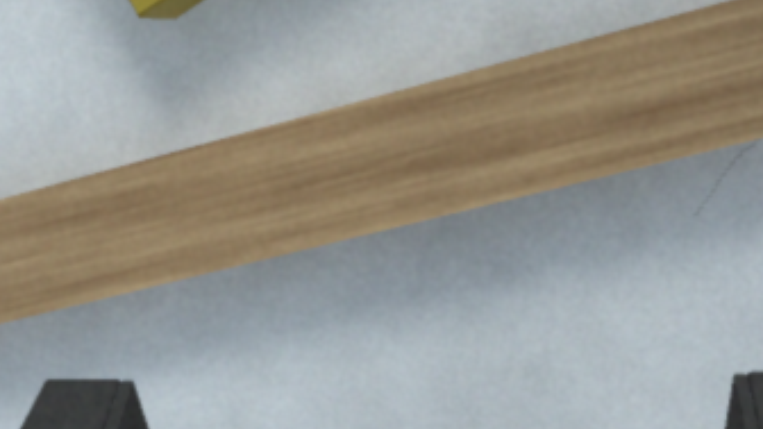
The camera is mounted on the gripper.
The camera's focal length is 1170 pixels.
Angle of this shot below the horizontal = 71 degrees
